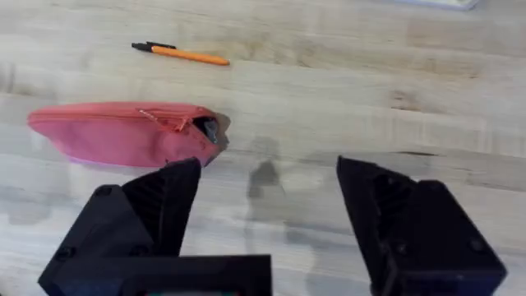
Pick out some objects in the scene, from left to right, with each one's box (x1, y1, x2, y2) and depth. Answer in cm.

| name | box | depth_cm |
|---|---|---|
| pink pencil case | [28, 102, 220, 167] | 35.9 |
| orange pen | [132, 42, 229, 66] | 43.7 |

